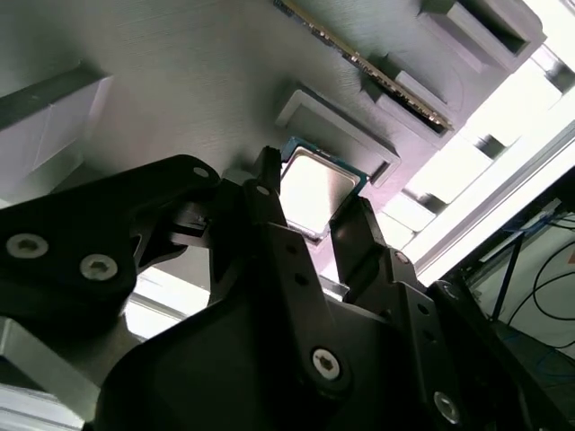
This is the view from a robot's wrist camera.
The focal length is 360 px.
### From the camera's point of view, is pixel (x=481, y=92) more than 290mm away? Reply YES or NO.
NO.

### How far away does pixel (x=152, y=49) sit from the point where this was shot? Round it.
14cm.

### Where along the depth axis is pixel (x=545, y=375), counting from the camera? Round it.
175cm.

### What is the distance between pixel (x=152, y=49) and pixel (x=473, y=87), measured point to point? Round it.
14cm.

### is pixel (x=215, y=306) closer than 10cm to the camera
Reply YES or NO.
YES.

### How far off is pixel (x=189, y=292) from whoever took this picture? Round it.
23cm.

